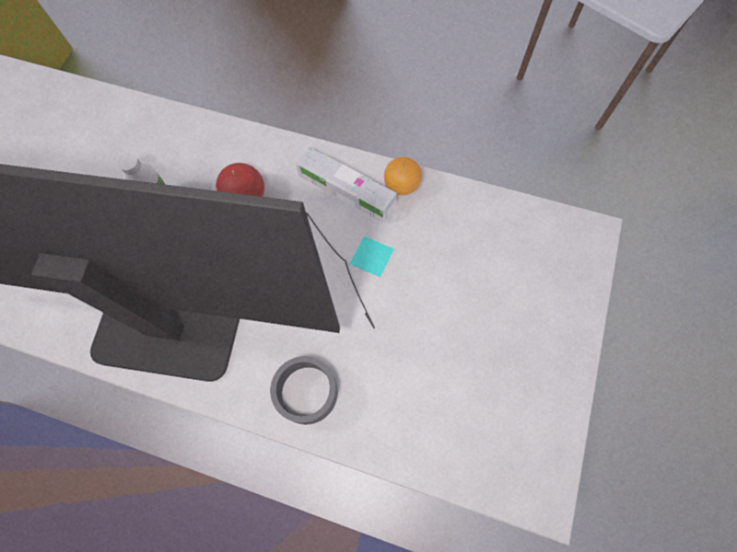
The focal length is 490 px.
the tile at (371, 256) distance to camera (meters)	0.81
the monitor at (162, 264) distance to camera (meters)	0.50
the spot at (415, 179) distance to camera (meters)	0.81
